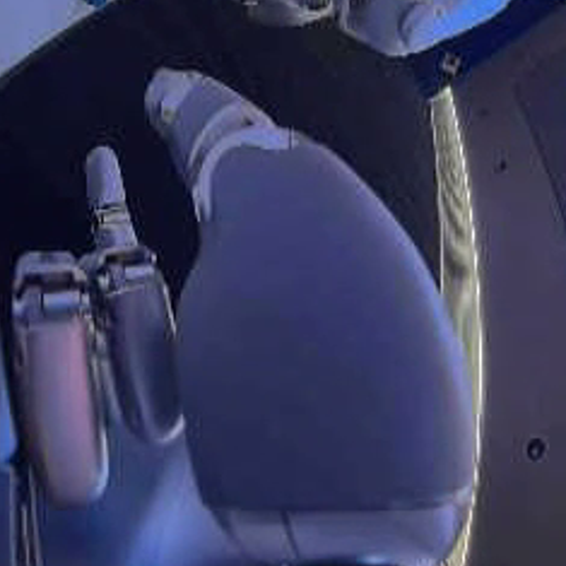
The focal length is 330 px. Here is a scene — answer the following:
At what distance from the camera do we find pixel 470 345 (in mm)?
1487

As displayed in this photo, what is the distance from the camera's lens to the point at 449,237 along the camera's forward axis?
1.828 meters

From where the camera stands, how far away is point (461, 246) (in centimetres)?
175.1

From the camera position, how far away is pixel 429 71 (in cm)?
231.5

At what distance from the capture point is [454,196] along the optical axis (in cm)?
192.4

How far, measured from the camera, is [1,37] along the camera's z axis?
141mm

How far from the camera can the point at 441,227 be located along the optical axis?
1.887m

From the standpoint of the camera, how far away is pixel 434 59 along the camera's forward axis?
223.3 cm

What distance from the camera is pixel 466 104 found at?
2.153m
